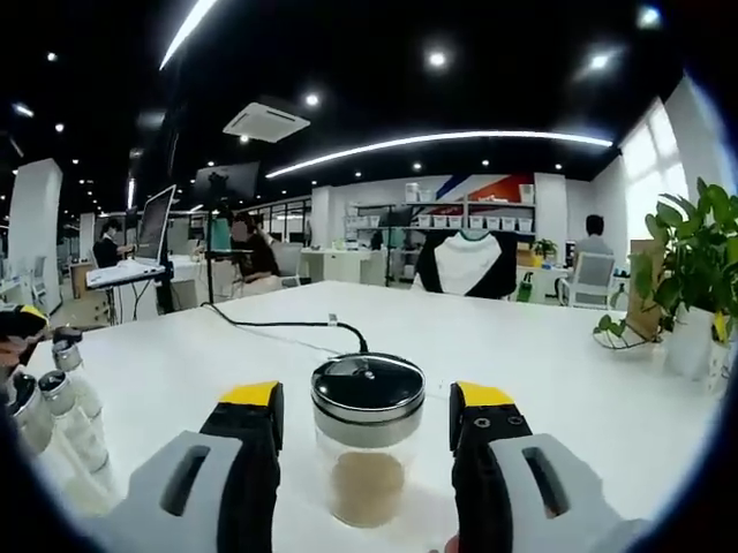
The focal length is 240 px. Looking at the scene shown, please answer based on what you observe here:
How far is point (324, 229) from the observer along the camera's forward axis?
210.70 inches

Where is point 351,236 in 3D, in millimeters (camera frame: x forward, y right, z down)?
(5580, -369, -912)

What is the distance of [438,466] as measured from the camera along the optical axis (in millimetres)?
156

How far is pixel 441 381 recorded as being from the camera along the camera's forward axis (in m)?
0.299

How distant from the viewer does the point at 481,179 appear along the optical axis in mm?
4385

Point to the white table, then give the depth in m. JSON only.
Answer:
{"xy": [542, 357], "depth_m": 0.330}

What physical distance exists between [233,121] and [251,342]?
313.8 centimetres

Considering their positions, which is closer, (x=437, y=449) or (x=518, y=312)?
(x=437, y=449)

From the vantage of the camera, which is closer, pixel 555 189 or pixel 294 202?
pixel 555 189

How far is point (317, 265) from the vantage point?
139.29 inches

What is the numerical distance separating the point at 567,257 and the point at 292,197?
5.382 meters

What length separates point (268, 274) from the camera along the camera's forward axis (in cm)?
205.1

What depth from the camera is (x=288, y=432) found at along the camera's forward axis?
196 millimetres

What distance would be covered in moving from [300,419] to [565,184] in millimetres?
5359

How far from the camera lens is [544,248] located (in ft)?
7.304

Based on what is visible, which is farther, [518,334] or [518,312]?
[518,312]

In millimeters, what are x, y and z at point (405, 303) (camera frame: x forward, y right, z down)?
(736, 117, 84)

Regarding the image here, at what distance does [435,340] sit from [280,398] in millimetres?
397
